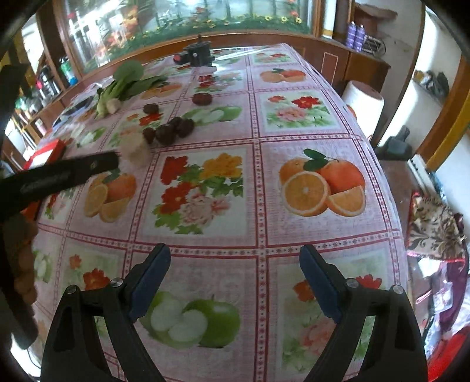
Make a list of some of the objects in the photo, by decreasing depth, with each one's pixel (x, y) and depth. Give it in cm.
white cylindrical bin: [367, 104], 73.1 cm
green leafy vegetable: [138, 87], 31.6 cm
green leafy vegetable: [131, 70], 31.5 cm
dark red round fruit: [149, 109], 24.6 cm
dark red round fruit: [203, 99], 24.2 cm
dark red round fruit: [175, 121], 21.1 cm
dark red round fruit: [186, 126], 20.8 cm
dark red round fruit: [165, 134], 19.6 cm
dark red round fruit: [149, 133], 19.5 cm

